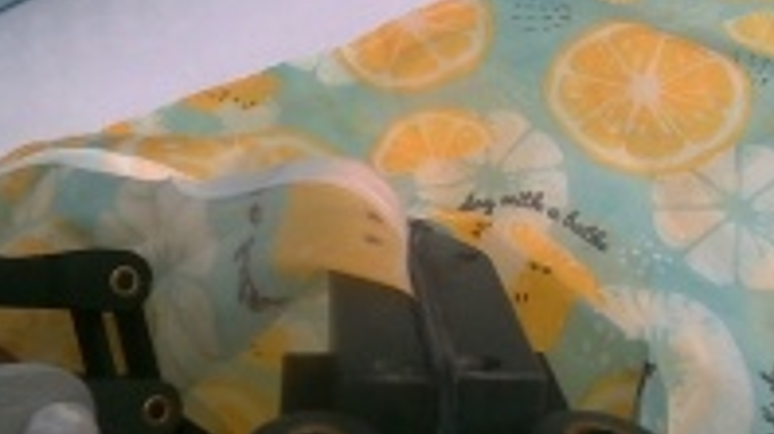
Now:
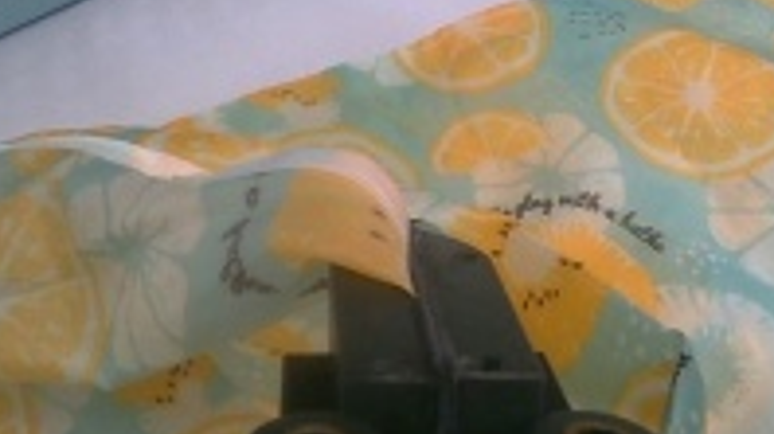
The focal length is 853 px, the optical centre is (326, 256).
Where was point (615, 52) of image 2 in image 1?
[560, 46]
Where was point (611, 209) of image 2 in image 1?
[554, 208]
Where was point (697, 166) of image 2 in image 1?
[642, 162]
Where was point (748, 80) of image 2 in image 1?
[695, 72]
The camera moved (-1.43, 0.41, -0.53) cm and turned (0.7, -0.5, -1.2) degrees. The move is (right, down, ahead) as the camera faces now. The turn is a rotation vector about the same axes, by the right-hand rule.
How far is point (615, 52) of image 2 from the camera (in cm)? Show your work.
Same point in image 1: (560, 46)
Lens distortion: small
With the camera's turn undone = (560, 46) rotated by (-0.7, 0.5, 1.2) degrees = (572, 62)
Parallax in x = 572 - 615 = -43 px
Pixels from centre = 572 - 326 = 246 px
Depth = (focal length · move right - pixels from centre · move ahead) / parallax = (853 · (-1.43) - 246 · (-0.53)) / (-43) = (-1219.79 - (-130.38)) / (-43) = -1089.41 / (-43) = 25.3 cm
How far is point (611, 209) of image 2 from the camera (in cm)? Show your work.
Same point in image 1: (554, 208)
Lens distortion: small
With the camera's turn undone = (554, 208) rotated by (-0.7, 0.5, 1.2) degrees = (563, 223)
Parallax in x = 563 - 611 = -48 px
Pixels from centre = 563 - 326 = 237 px
Depth = (focal length · move right - pixels from centre · move ahead) / parallax = (853 · (-1.43) - 237 · (-0.53)) / (-48) = (-1219.79 - (-125.61)) / (-48) = -1094.18 / (-48) = 22.8 cm
